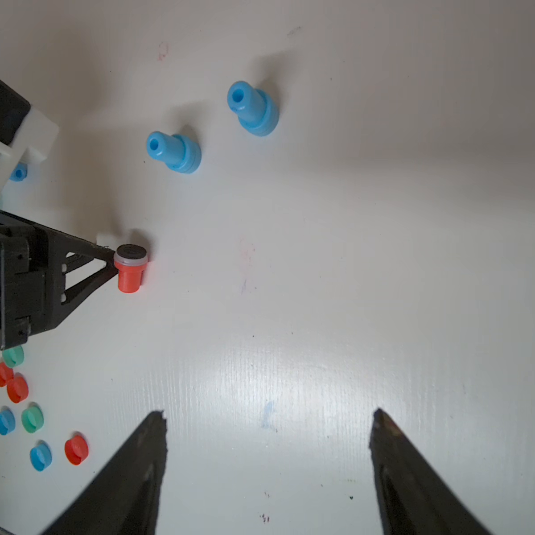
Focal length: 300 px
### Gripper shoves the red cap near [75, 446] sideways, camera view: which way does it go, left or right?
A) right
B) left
B

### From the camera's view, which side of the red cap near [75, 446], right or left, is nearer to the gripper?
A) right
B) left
A

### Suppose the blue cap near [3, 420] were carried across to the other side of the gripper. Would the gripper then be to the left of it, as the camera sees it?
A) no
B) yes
B

